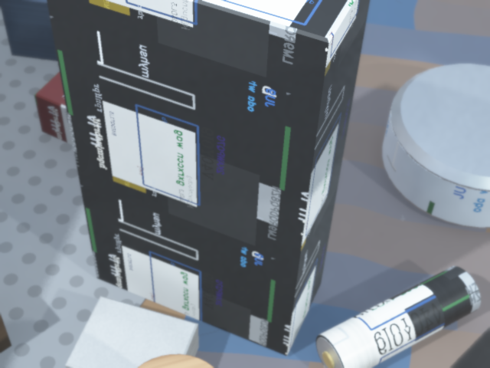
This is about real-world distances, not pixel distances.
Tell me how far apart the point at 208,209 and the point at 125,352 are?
0.070 meters

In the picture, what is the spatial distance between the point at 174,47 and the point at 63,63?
1.85 inches

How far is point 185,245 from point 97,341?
2.04 inches

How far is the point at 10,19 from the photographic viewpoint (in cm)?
44.3

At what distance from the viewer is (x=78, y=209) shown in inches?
15.40

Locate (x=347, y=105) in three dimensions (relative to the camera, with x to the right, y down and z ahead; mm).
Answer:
(34, -26, 277)

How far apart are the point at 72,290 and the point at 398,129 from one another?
166 mm

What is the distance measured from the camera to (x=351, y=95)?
10.98 inches

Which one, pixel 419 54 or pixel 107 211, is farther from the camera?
pixel 419 54

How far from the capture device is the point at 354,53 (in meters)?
0.257

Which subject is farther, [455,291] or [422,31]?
[422,31]

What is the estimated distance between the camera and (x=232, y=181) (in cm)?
27.7

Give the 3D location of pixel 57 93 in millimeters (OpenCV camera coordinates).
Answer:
(-91, -44, 404)

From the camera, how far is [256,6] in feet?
0.746

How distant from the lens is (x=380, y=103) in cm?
44.8

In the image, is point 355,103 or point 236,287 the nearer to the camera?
point 236,287

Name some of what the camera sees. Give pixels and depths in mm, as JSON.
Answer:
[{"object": "battery", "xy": [400, 321], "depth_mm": 333}]

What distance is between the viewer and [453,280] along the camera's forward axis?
0.346 meters
